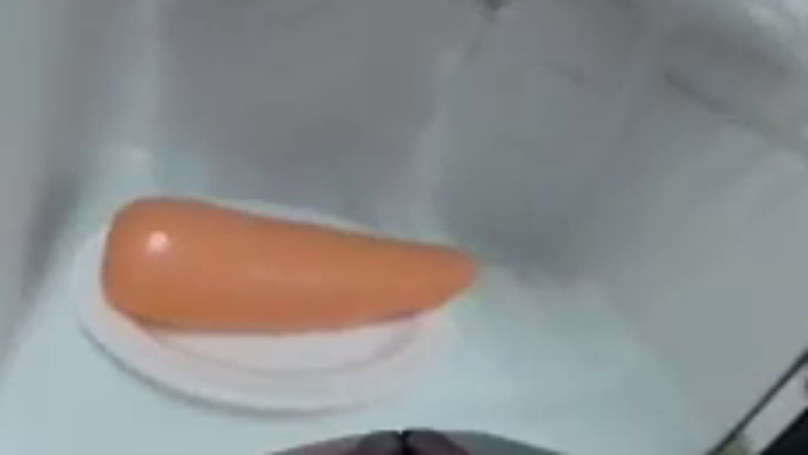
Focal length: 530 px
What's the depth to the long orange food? 7.1 inches.
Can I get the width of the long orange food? Something like 1.7 inches.
